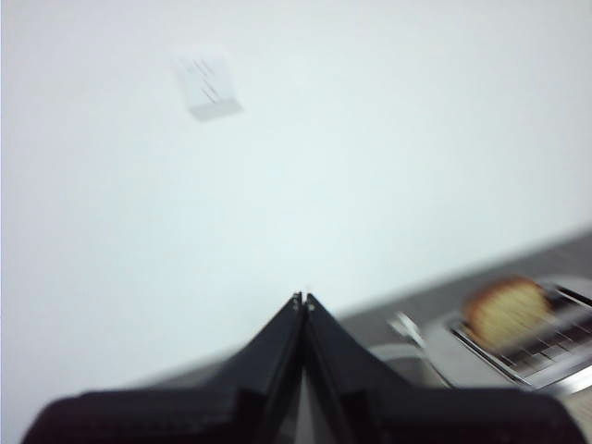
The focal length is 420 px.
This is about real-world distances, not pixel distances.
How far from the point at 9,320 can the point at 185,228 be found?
0.351 m

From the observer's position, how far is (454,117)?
885mm

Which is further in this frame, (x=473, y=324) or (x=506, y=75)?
(x=506, y=75)

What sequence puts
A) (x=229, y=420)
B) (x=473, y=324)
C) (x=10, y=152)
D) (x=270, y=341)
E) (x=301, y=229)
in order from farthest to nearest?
(x=301, y=229) → (x=10, y=152) → (x=473, y=324) → (x=270, y=341) → (x=229, y=420)

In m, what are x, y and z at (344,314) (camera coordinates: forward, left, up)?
(0.922, -0.091, -0.202)

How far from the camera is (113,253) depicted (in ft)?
2.556

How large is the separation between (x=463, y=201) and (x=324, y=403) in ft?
3.041

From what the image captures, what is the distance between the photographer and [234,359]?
0.295 feet

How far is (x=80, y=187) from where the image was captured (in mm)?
738

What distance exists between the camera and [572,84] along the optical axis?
0.935 meters

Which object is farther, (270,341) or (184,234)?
(184,234)

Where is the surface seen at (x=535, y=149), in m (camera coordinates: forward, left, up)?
(0.953, -0.524, 0.165)

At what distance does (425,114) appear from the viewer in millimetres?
867

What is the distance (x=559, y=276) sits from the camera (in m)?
0.877

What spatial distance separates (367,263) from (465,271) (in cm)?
24.4

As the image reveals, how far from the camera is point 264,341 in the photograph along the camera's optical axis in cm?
9.7

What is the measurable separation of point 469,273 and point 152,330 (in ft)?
2.294
